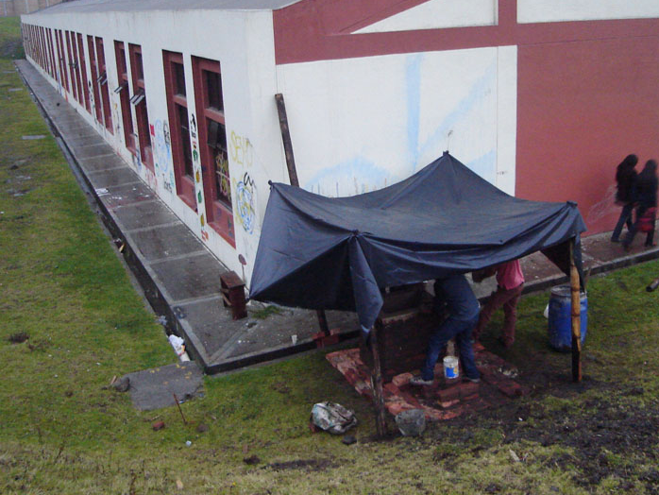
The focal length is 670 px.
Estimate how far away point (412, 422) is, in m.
6.312
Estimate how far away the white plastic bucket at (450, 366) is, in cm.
703.5
